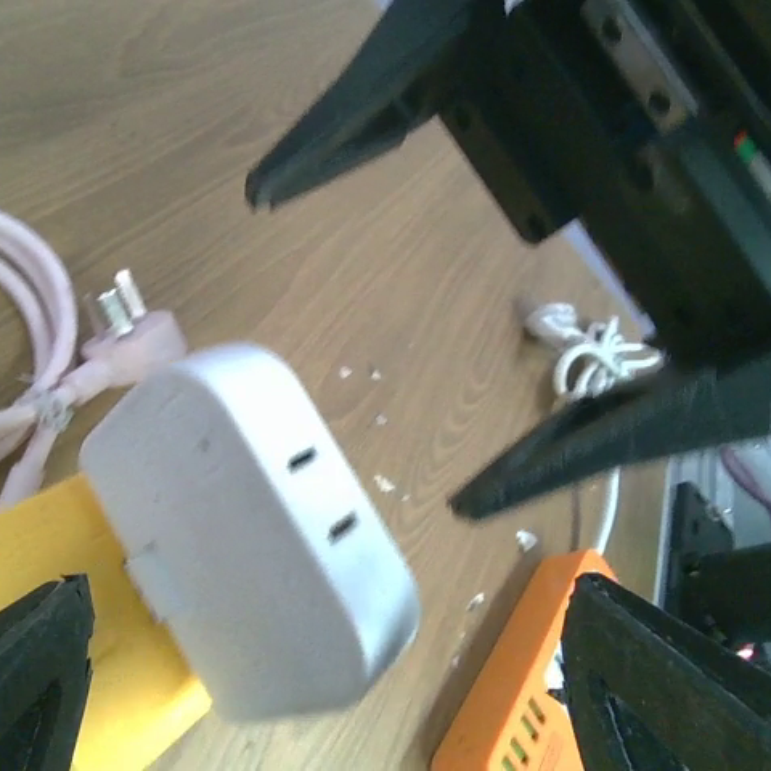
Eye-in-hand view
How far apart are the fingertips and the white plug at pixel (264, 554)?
Roughly 1.5 centimeters.
